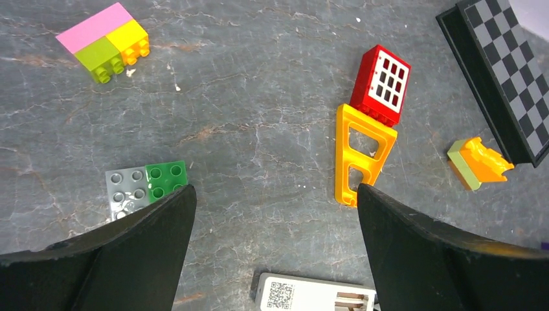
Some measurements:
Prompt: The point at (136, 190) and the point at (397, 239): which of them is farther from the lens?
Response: the point at (136, 190)

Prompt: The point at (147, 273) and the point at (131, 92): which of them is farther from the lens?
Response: the point at (131, 92)

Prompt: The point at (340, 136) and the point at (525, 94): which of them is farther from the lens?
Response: the point at (525, 94)

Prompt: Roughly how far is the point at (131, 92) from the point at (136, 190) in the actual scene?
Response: approx. 10.9 cm

